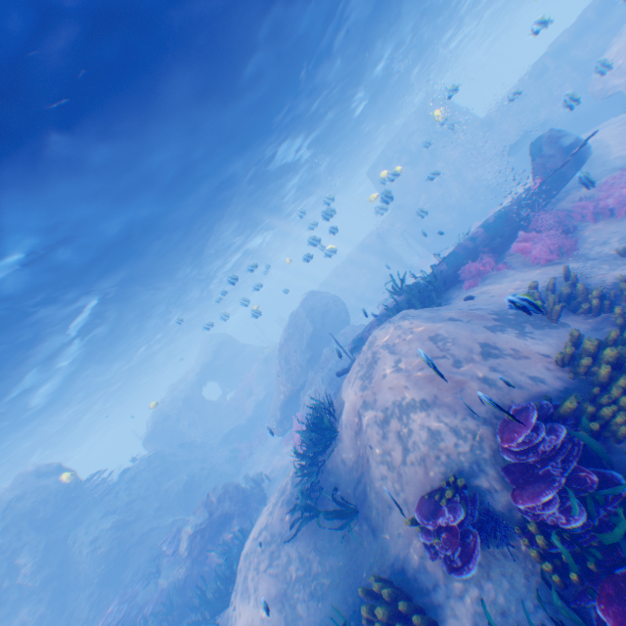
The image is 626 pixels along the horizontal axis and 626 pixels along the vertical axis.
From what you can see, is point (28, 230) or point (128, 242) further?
point (128, 242)

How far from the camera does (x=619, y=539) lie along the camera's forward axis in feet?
13.6

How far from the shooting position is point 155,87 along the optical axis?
8.28 metres

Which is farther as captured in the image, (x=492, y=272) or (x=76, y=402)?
(x=76, y=402)

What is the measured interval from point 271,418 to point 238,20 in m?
18.6

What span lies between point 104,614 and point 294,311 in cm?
1761

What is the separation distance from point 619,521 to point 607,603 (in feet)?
2.95

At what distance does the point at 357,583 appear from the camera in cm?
654

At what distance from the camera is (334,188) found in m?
37.2

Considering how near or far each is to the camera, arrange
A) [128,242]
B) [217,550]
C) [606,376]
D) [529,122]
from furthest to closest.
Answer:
[529,122] → [128,242] → [217,550] → [606,376]

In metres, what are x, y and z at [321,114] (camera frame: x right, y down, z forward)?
(0.47, -11.26, 17.80)

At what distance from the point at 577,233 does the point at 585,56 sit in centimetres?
1940

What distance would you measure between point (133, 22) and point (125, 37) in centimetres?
34

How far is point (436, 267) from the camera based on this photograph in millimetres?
11391

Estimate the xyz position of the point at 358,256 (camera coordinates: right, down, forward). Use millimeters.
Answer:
(5027, -6216, 34594)

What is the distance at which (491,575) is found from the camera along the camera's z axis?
199 inches

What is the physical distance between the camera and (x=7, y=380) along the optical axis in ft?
47.3

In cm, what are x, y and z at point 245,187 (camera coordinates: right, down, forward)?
(-380, -712, 1773)

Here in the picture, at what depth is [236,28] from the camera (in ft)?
28.8

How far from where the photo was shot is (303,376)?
19.5 metres

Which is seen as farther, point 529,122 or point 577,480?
point 529,122

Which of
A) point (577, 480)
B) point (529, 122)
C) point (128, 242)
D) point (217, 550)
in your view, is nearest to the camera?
point (577, 480)

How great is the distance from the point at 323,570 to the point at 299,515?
1.32 meters
